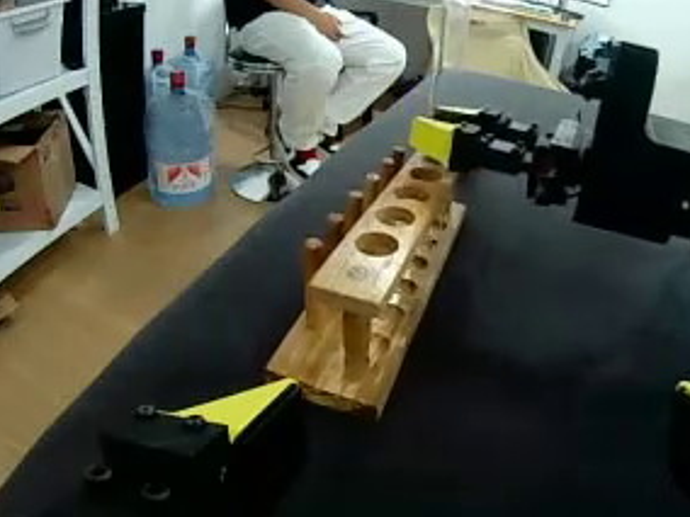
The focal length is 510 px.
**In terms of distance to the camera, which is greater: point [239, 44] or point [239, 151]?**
Point [239, 151].

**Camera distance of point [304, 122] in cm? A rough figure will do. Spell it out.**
One hundred sixty-seven centimetres.

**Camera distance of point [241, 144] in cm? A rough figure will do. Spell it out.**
Two hundred thirty-eight centimetres.

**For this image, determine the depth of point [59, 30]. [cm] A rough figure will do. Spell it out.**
One hundred twenty-three centimetres.

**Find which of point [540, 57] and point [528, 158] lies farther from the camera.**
Point [540, 57].

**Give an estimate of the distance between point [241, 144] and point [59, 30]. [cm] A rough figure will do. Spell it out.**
One hundred twenty-one centimetres.

